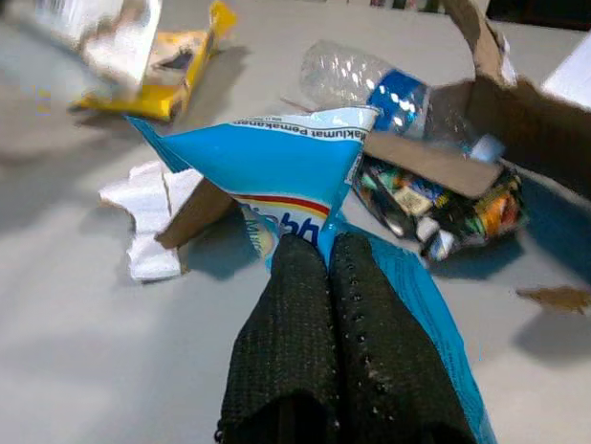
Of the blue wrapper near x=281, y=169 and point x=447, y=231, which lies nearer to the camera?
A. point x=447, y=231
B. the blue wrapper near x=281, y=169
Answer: B
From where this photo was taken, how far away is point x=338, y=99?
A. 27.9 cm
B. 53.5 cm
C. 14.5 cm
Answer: A
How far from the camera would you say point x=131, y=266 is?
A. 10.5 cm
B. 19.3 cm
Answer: B
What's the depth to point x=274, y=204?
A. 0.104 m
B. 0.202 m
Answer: A
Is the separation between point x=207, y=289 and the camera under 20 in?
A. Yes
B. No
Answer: A
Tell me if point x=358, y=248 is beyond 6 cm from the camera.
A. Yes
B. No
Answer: A
